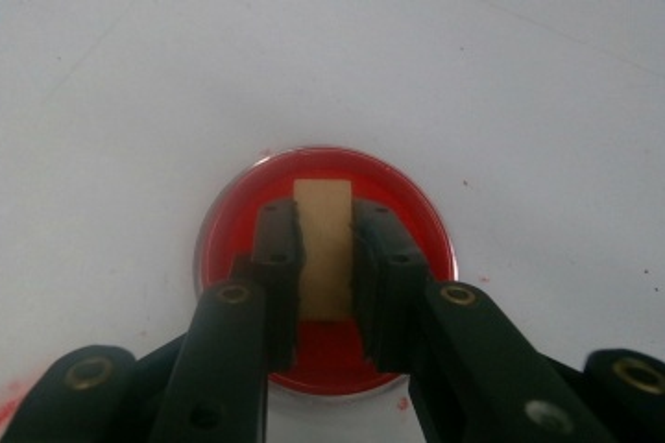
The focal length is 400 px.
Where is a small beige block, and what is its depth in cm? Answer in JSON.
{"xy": [324, 246], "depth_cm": 9.8}
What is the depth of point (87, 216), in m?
0.137
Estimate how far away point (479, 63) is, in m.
0.164
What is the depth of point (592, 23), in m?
0.173
